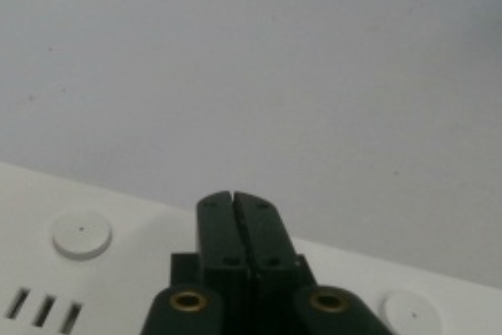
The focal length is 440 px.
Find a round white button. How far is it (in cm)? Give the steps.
Pixel: (80, 228)
Opposite edges: (53, 235), (110, 235)
Apparent span = 110 - 53 = 57 px
Actual span ≈ 1.4 cm
Depth = focal length × actual span / apparent span = 440 × 1.4 / 57 = 10.8 cm
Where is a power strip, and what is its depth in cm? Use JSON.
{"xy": [9, 279], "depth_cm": 10.2}
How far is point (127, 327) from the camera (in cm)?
9.8
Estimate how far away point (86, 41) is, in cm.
21.8
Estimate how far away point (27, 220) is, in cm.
11.2
